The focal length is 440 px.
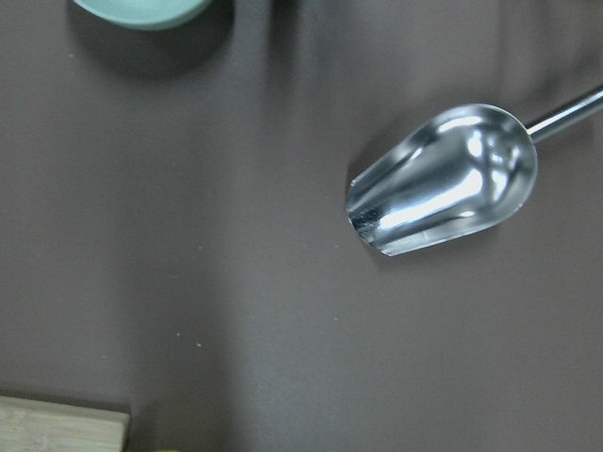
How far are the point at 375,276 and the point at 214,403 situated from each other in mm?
177

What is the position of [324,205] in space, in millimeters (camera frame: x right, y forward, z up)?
(19, 371, 16)

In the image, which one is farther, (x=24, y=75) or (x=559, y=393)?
(x=559, y=393)

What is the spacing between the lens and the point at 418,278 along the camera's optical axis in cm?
37.9

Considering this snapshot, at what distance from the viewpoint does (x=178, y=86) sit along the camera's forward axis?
1.182ft

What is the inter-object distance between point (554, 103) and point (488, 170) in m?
0.098

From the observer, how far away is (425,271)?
37.9cm

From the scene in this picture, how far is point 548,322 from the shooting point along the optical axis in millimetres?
388

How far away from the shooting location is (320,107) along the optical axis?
0.367 metres

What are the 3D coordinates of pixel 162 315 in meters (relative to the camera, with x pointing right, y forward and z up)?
(-0.118, 0.368, -0.077)

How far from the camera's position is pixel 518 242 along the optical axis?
0.383 metres

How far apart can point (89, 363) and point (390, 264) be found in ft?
0.882

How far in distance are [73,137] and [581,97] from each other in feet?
1.324

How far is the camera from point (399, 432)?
385mm

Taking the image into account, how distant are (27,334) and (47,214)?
102 millimetres

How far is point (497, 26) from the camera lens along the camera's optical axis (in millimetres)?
373

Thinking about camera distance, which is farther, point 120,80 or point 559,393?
point 559,393

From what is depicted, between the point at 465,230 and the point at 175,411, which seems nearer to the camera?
the point at 465,230

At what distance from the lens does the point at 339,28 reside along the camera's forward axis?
1.199ft

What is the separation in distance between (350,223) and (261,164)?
91mm

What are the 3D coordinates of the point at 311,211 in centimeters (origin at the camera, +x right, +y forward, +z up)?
(0.7, 37.1, 1.1)
